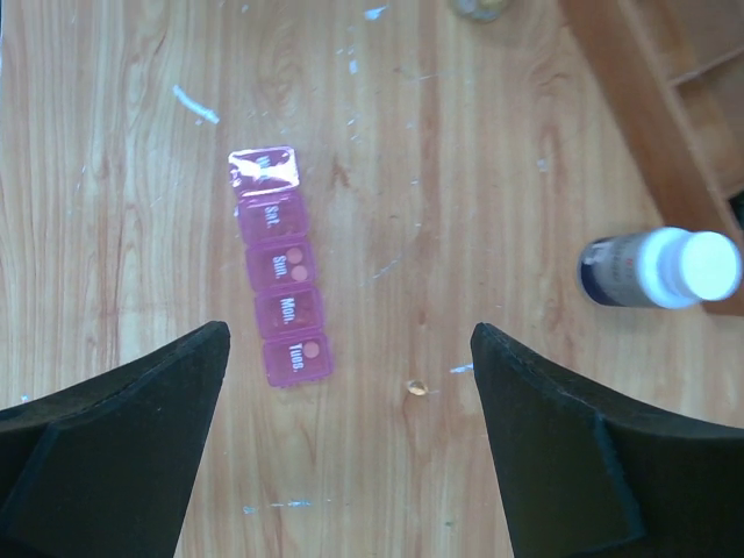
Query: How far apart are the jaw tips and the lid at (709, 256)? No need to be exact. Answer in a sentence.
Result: The gap is 22 centimetres.
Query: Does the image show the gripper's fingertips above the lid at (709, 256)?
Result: No.
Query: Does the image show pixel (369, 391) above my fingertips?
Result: No.
